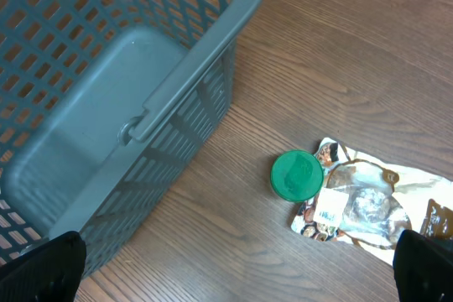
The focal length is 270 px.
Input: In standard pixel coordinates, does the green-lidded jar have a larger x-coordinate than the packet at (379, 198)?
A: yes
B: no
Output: B
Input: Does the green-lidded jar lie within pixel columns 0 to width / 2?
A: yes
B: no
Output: B
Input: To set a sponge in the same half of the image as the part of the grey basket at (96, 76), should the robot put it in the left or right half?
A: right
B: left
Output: B
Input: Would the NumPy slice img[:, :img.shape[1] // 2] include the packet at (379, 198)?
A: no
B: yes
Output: A
